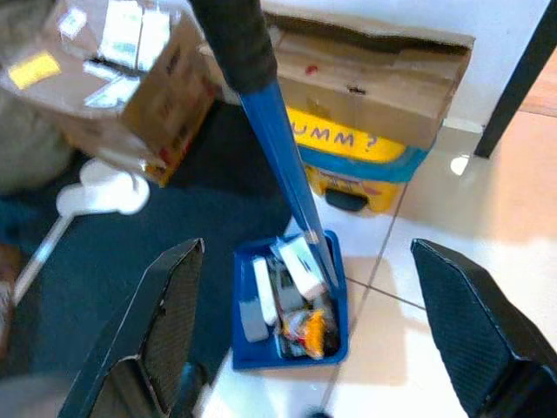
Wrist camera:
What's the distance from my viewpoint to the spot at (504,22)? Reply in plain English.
Measured from the camera, the spot at (504,22) is 509 millimetres away.
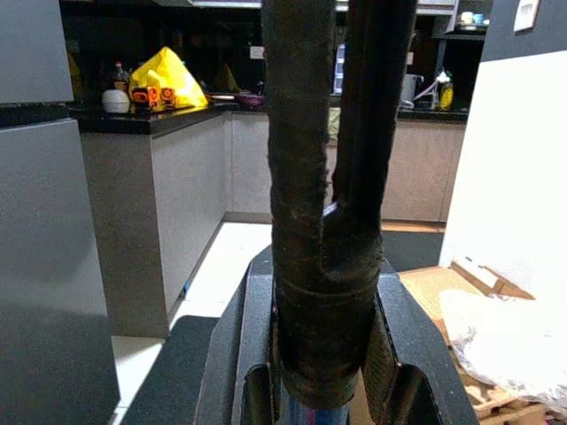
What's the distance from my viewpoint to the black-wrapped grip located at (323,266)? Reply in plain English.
Measured from the camera, the black-wrapped grip located at (323,266) is 64 millimetres away.
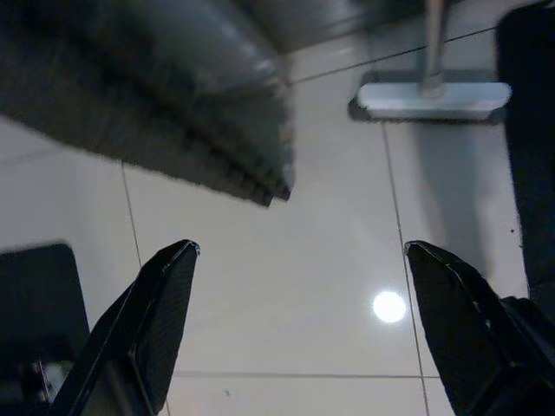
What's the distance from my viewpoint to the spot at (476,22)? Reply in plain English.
Measured from the camera, the spot at (476,22) is 589 millimetres away.
